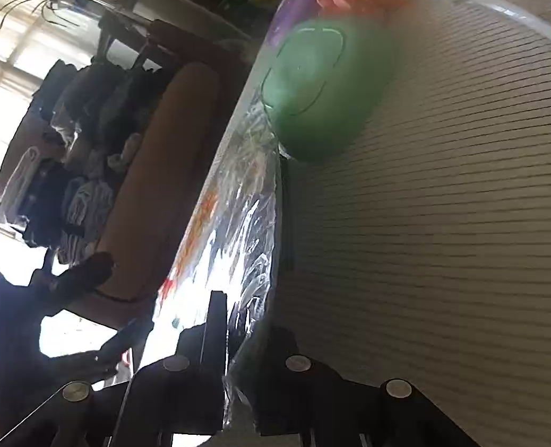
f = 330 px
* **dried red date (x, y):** Not in frame.
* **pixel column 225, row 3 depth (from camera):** 138.0cm.
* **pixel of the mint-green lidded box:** column 323, row 87
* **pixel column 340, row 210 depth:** 19.0cm.
